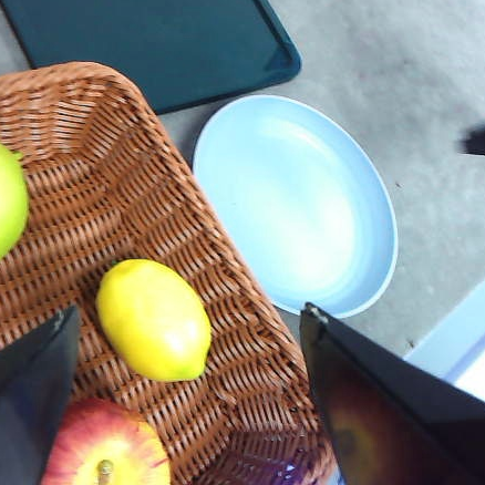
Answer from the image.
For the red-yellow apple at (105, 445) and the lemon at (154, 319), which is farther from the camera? lemon
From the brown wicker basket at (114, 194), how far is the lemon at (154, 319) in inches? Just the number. 4.4
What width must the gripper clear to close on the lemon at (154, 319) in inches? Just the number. 3.1
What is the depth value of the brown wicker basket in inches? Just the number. 13.9
